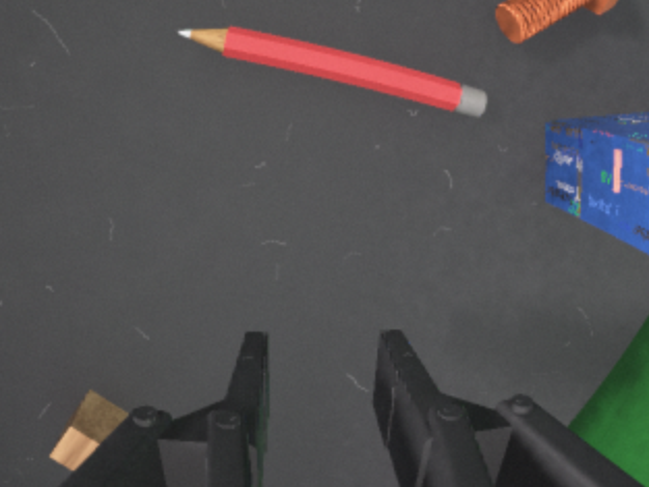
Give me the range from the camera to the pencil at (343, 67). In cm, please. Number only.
14.6
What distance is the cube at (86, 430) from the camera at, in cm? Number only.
16.8
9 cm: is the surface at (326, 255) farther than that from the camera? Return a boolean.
true
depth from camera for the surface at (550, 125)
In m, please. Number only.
0.166
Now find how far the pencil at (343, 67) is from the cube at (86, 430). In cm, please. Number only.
17.4
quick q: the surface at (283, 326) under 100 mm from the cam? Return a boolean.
false
